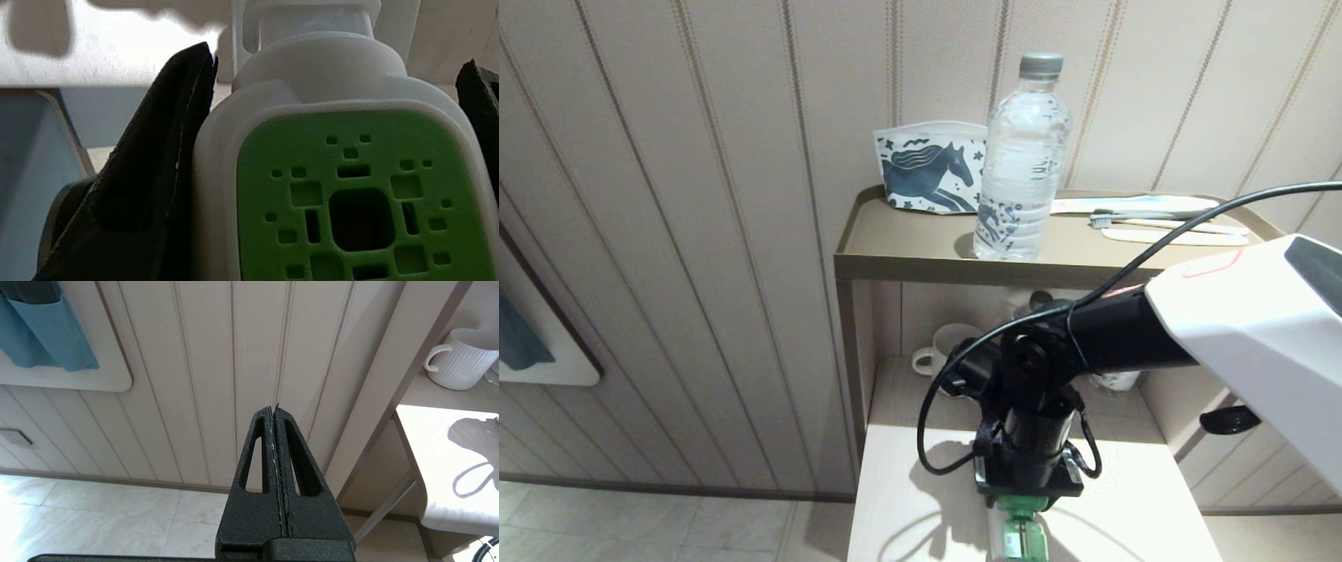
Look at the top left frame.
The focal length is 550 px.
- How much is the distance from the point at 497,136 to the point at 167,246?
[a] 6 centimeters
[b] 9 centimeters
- a
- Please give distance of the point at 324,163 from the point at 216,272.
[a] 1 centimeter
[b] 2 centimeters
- b
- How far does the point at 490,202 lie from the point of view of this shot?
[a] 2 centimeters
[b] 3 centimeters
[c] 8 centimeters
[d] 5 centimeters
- c
